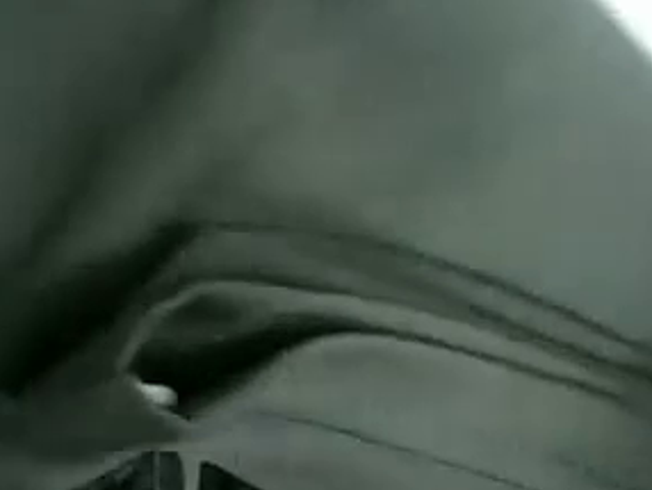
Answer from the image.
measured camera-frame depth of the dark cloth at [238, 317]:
150 millimetres
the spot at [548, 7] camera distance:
158 millimetres
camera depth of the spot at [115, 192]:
149 millimetres
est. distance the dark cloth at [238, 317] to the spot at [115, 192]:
26 millimetres
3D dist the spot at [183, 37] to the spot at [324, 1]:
21 millimetres
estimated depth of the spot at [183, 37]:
146 millimetres
